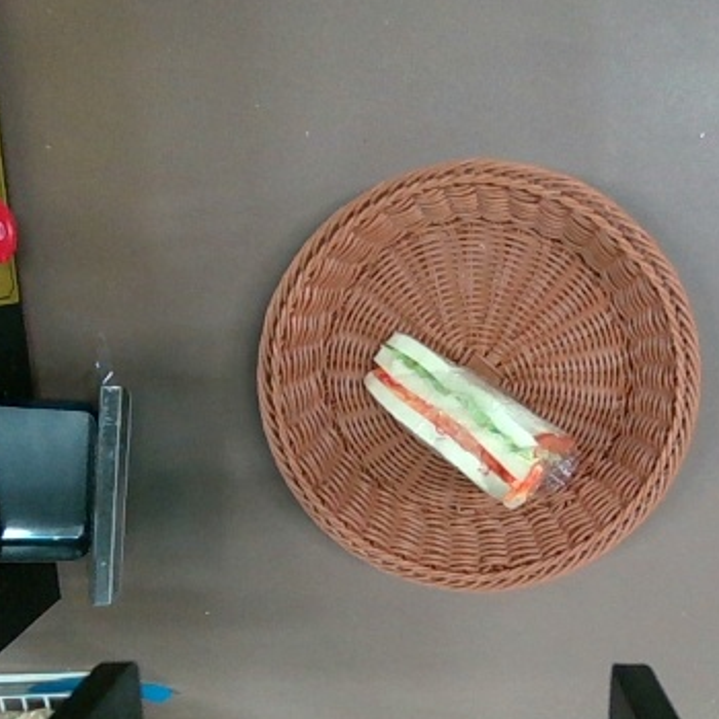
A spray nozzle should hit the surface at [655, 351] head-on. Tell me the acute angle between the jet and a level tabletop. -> Approx. 28 degrees.
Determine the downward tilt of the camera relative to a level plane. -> Approx. 76 degrees.
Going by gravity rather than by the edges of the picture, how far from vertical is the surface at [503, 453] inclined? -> Approx. 50 degrees.
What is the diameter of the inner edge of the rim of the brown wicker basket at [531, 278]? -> Approx. 27.5 centimeters.
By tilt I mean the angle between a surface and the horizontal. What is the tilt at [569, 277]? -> Approx. 2 degrees.
